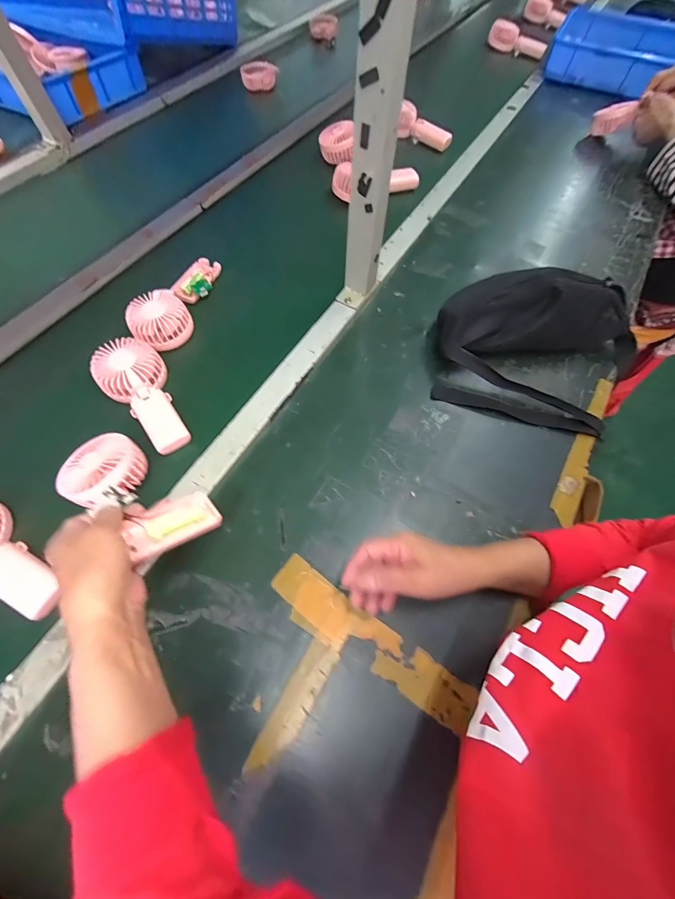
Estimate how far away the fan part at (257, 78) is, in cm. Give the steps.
Edge pixels: (240, 72), (278, 72)
True size ≈ 10.4 cm
Apparent size = 278 - 240 = 38 px
Focal length ≈ 340 px
Depth = focal length * true size / apparent size = 340 * 10.4 / 38 = 93.1 cm
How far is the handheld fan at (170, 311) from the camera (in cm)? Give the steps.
Edge pixels: (127, 326), (221, 268)
True size ≈ 18.0 cm
Apparent size = sqrt((221 - 127)^2 + (326 - 268)^2) = 110 px
Depth = focal length * true size / apparent size = 340 * 18.0 / 110 = 55.6 cm
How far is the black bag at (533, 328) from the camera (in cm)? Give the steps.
Edge pixels: (435, 349), (637, 349)
True size ≈ 29.1 cm
Apparent size = 637 - 435 = 202 px
Depth = focal length * true size / apparent size = 340 * 29.1 / 202 = 49.0 cm
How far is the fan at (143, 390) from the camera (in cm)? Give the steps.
Edge pixels: (102, 345), (190, 442)
True size ≈ 17.7 cm
Apparent size = sqrt((190 - 102)^2 + (442 - 345)^2) = 131 px
Depth = focal length * true size / apparent size = 340 * 17.7 / 131 = 45.9 cm
